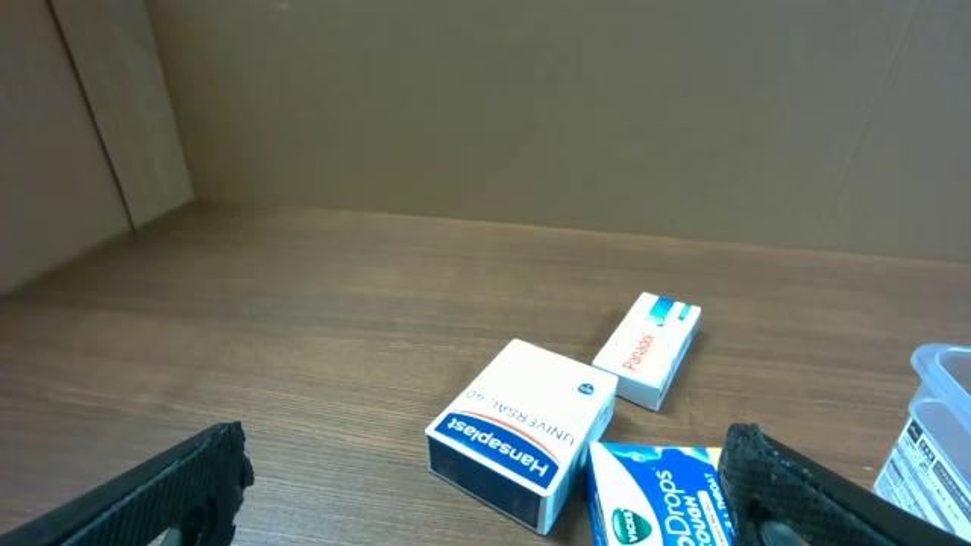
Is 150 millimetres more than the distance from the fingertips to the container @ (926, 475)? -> no
